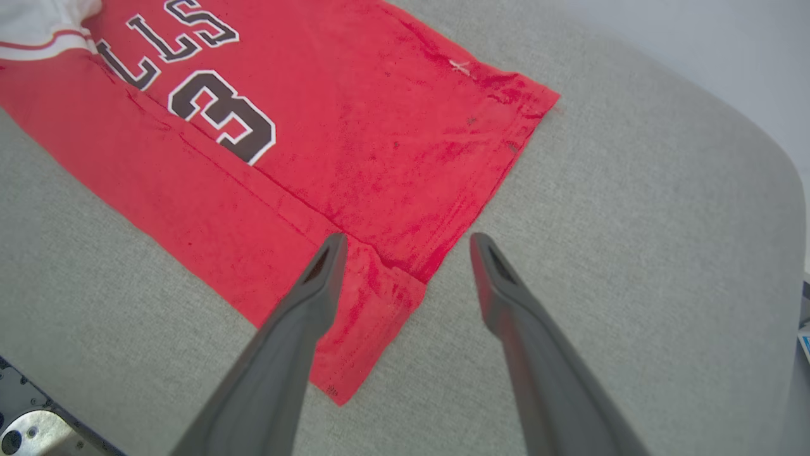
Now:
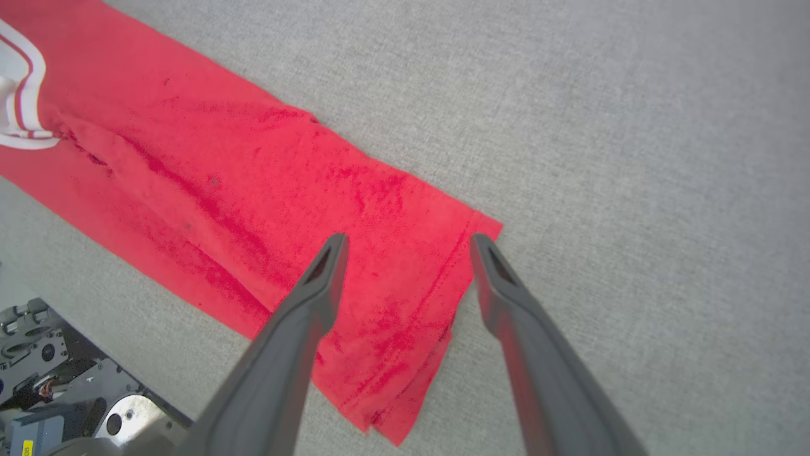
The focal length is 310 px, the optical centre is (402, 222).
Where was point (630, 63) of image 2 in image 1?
[565, 161]
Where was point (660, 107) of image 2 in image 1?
[582, 203]
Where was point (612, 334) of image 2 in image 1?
hidden
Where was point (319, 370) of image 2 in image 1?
hidden
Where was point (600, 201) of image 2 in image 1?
[528, 278]
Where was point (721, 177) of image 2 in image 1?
[621, 266]
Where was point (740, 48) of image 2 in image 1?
[650, 159]
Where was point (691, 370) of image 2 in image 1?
hidden
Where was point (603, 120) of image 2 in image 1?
[538, 209]
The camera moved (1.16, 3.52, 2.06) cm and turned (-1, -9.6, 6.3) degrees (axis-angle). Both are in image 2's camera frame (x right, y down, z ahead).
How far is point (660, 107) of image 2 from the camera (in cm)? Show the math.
Match in image 1: (582, 203)
Lens distortion: small
With the camera's turn undone = (582, 203) rotated by (1, 9.6, -6.3) degrees = (656, 170)
Shift in y = 170 - 107 = 63 px
Pixels from centre = 170 - 222 = -52 px
Depth = (focal length · move down - pixels from centre · move ahead) / shift = (310 · 3.52 - (-52) · 2.06) / 63 = (1091.2 - (-107.12)) / 63 = 1198.32 / 63 = 19.0 cm
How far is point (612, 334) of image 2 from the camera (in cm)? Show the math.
Match in image 1: hidden, so can't triangulate
Estimated depth ≈ 16.0 cm
